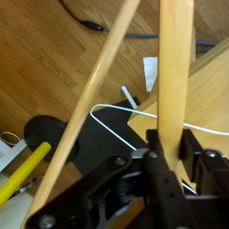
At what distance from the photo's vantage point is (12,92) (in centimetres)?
138.0

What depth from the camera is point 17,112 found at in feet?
4.75

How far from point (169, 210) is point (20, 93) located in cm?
141.2

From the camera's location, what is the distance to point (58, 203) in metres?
0.09

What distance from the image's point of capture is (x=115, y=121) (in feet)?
4.04

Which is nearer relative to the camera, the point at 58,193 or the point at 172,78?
the point at 172,78

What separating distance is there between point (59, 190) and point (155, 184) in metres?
1.73

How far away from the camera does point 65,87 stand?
1.27 m

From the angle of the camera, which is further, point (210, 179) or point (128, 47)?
point (128, 47)

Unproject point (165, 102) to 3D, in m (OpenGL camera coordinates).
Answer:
(0.033, 0.008, -0.148)

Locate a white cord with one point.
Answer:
(228,134)

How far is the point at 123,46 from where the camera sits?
3.488ft

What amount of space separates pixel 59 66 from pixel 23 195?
1.10m

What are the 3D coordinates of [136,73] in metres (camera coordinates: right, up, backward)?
(0.106, 0.196, -1.105)

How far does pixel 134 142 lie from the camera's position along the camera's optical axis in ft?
4.04

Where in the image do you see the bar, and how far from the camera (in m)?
(174,70), 0.141 m

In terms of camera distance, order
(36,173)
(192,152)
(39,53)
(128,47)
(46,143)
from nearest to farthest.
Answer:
(192,152)
(128,47)
(39,53)
(46,143)
(36,173)

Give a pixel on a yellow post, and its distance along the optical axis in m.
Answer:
[8,188], 1.070 m

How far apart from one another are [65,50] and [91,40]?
0.15 m

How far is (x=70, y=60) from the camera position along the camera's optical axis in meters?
1.18
